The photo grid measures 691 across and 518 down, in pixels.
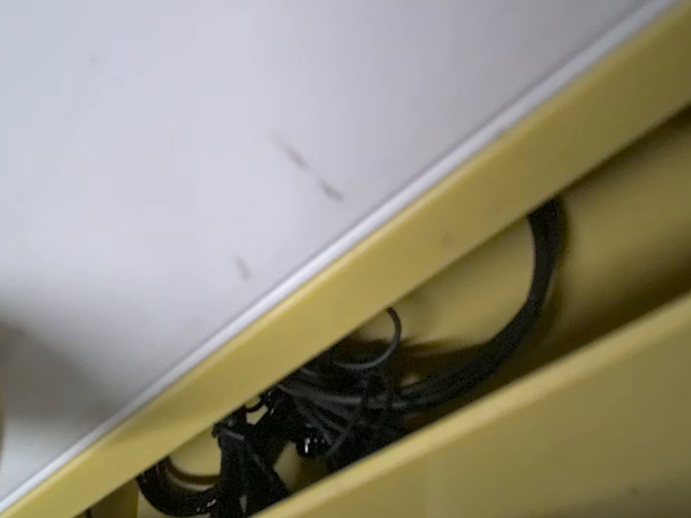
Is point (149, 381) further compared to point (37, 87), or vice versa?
point (149, 381)

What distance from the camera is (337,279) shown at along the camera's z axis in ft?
0.209

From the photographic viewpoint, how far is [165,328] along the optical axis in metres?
0.063

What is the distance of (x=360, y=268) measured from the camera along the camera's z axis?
6.3 cm

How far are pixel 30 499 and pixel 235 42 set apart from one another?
75 millimetres

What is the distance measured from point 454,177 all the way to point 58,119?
36 mm

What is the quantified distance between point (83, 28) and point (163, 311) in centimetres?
2.8

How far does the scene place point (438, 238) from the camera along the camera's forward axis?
63 mm

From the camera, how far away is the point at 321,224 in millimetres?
58

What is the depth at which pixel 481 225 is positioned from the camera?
0.063 m

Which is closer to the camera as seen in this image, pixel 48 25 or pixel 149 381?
pixel 48 25

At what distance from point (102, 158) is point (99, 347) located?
0.076ft

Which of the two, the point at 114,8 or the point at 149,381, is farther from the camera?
the point at 149,381

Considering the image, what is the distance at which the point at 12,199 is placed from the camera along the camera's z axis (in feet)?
0.168

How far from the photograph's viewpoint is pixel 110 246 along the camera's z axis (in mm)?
55

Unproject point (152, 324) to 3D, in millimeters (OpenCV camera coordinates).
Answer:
(-22, 7, 63)

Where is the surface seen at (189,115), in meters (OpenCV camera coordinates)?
(-0.013, -0.011, 0.049)

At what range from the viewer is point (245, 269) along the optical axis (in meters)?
0.060

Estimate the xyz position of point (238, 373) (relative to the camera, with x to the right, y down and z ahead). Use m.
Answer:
(-0.014, 0.014, 0.072)

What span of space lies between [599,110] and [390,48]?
0.021 metres

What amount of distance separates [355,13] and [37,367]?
1.97 inches
